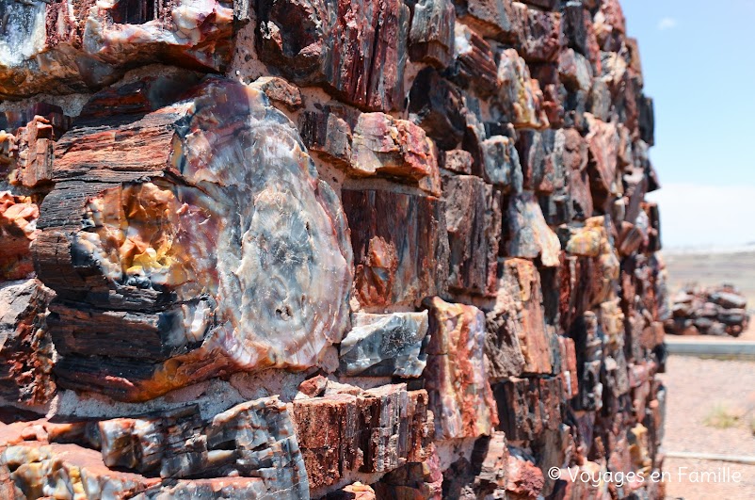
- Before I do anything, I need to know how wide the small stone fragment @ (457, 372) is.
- approx. 0.08 m
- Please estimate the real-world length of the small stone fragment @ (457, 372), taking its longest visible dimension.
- approx. 0.19 m
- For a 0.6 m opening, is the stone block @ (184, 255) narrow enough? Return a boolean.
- true
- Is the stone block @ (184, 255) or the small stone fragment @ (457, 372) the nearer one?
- the stone block
